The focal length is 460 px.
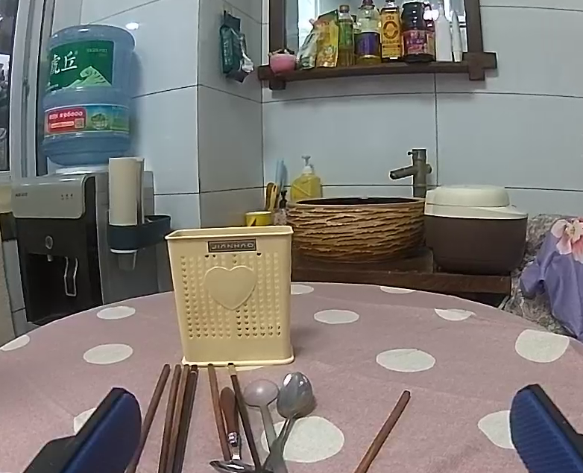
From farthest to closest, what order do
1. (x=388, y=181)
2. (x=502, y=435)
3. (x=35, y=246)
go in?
(x=388, y=181)
(x=35, y=246)
(x=502, y=435)

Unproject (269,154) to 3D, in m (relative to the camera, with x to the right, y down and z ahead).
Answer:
(-0.078, -0.284, 1.571)

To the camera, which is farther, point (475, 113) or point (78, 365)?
point (475, 113)

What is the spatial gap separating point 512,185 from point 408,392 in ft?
3.559

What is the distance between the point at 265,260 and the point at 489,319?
35.4 cm

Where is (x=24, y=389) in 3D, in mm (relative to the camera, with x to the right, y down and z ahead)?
(-306, 168, 436)

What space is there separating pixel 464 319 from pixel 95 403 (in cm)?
51.0

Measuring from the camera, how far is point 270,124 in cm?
155.7

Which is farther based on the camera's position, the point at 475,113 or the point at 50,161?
the point at 475,113

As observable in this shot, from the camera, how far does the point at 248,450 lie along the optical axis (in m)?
0.343

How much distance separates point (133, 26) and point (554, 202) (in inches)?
55.32

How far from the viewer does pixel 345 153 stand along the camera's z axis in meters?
1.472

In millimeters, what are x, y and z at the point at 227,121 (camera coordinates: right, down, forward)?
(-195, -350, 1351)

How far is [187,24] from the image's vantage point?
117.5 cm

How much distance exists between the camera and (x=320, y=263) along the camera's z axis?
1112 millimetres

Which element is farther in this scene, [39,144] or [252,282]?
[39,144]

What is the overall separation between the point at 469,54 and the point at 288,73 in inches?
22.68

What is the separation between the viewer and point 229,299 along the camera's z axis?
50.5cm

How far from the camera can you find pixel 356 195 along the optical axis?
1.476m

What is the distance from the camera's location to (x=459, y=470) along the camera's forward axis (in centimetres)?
29.1

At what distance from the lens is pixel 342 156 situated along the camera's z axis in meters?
1.478

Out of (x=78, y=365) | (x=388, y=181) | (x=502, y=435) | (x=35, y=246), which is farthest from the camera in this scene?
(x=388, y=181)

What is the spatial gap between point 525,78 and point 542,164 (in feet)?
0.902
